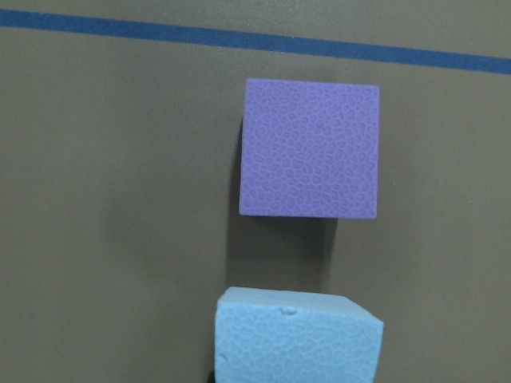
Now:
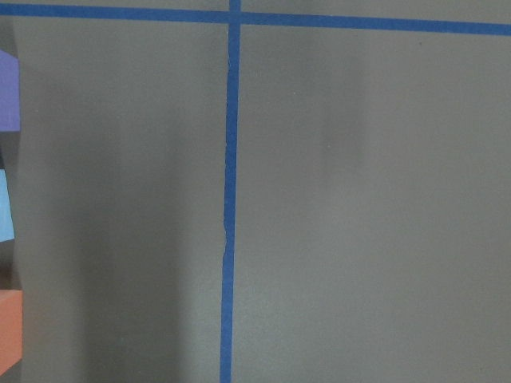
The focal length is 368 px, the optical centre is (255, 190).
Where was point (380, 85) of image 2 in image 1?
out of view
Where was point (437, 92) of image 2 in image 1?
out of view
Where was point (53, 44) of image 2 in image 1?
[387, 98]
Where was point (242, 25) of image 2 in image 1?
out of view
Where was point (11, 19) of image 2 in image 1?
[334, 61]
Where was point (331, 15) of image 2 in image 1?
out of view
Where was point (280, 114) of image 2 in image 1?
out of view
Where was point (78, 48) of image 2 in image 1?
[420, 105]
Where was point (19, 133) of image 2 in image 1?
[336, 218]
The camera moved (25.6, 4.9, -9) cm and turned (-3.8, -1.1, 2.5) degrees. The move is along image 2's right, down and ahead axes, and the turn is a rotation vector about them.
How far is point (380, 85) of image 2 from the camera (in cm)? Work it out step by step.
In image 1: out of view, so can't triangulate
Depth by eye: about 32.6 cm
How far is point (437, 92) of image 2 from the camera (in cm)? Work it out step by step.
In image 1: out of view, so can't triangulate
Depth by eye: about 32.9 cm
